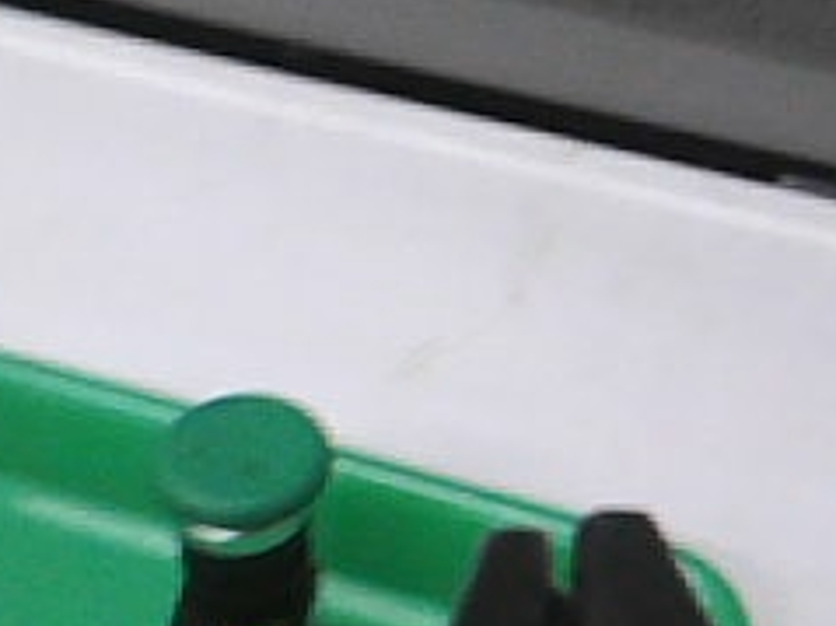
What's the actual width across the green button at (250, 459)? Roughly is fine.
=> Roughly 3 centimetres.
